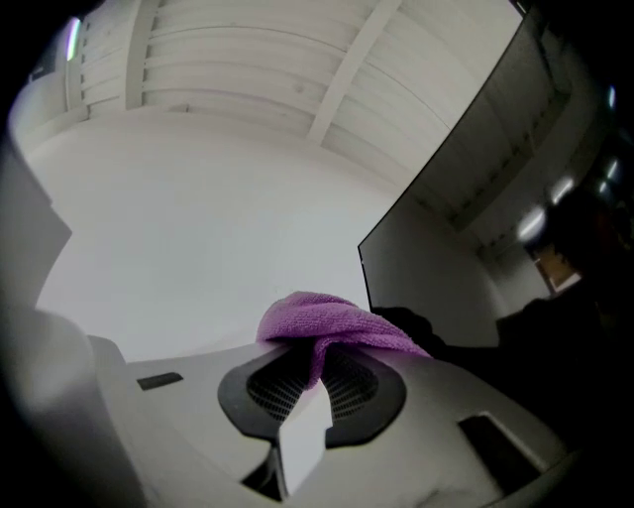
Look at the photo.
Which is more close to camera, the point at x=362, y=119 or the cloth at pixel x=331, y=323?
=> The cloth at pixel x=331, y=323
